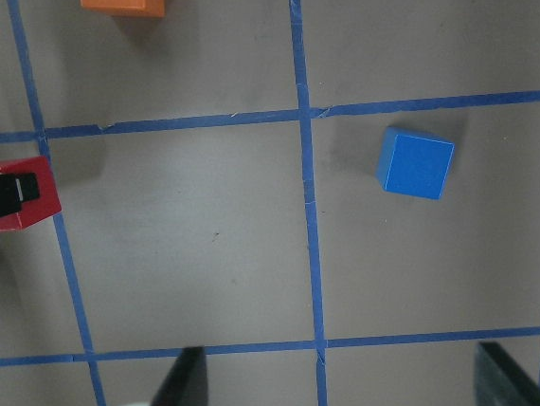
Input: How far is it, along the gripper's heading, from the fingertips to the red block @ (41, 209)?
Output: 20.4 centimetres.
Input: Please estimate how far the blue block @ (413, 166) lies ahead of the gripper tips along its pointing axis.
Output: 20.7 centimetres.
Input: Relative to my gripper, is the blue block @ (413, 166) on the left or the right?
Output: Right.
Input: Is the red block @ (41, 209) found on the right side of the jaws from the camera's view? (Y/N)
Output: N.
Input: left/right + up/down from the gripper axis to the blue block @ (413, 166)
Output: 7.6 centimetres right, 5.9 centimetres up.
